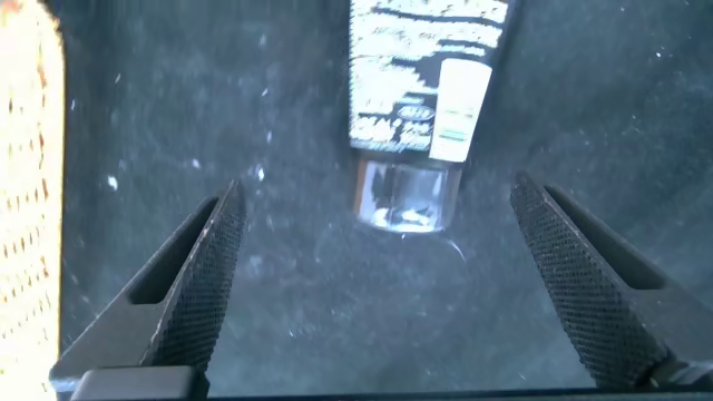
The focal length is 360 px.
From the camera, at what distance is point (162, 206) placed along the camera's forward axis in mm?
203

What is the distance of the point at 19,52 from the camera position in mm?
164

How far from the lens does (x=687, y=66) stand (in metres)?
0.143

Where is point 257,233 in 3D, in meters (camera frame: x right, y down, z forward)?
(-0.051, 0.019, 0.201)

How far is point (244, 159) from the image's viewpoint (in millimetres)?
184

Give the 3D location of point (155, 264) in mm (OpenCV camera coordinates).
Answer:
(-45, 15, 83)

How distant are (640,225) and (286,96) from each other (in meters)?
0.179

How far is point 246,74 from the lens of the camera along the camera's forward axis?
0.545 ft

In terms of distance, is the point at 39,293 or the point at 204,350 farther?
the point at 39,293

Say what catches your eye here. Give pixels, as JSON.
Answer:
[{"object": "clear cap", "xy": [408, 198]}]

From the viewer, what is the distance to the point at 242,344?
23.7 centimetres

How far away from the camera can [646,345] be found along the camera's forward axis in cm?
6.4

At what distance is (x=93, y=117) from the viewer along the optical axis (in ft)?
0.611

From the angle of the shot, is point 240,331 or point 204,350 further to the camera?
point 240,331

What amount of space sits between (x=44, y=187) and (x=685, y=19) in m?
0.314

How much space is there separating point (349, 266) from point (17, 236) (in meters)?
0.187

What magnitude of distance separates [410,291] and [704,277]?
0.473 ft

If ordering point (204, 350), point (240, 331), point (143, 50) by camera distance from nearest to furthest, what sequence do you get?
point (204, 350) → point (143, 50) → point (240, 331)
